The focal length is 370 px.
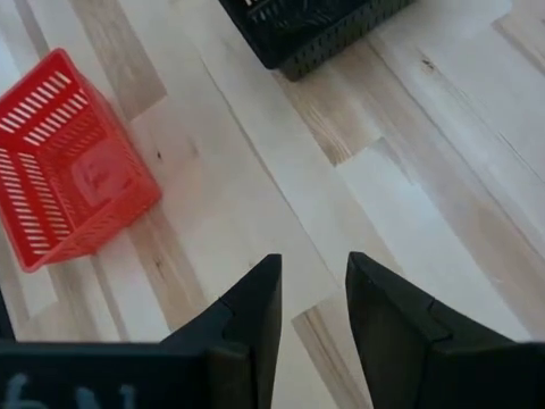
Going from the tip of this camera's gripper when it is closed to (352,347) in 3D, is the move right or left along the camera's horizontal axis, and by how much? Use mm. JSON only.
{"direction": "right", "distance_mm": 45}

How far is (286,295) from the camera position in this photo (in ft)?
0.896

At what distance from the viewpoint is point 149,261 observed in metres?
0.309

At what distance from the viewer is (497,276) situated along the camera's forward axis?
0.239 m

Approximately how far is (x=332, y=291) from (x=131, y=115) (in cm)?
24.2

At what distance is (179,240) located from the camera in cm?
30.5

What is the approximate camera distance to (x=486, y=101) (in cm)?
26.3

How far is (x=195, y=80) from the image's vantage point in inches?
13.12

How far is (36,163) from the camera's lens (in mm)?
354

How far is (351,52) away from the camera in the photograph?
0.298 m

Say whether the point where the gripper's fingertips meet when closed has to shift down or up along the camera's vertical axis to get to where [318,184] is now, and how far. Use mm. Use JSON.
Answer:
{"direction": "up", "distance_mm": 35}

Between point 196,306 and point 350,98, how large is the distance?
0.671 feet

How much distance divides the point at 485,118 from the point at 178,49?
26.9cm

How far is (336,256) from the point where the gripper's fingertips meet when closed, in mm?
165

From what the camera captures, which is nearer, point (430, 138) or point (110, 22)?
point (430, 138)

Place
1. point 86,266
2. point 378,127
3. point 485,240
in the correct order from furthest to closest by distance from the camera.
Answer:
point 86,266 → point 378,127 → point 485,240

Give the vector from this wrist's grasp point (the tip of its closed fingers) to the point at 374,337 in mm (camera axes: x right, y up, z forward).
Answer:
(11, -10, -29)

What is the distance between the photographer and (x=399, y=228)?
261mm

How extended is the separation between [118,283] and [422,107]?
0.284 m

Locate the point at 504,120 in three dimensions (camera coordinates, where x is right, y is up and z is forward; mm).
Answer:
(164, 59, 257)

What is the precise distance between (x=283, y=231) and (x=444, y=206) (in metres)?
0.117

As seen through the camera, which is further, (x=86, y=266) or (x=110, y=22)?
(x=110, y=22)

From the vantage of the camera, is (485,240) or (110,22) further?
(110,22)

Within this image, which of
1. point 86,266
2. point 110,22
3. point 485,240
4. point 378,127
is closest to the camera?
point 485,240

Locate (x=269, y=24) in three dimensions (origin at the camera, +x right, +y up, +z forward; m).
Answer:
(-0.003, 0.158, 0.322)

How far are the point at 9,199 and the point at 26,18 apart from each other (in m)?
0.238

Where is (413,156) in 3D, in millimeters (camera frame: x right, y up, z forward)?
(104, 35, 269)
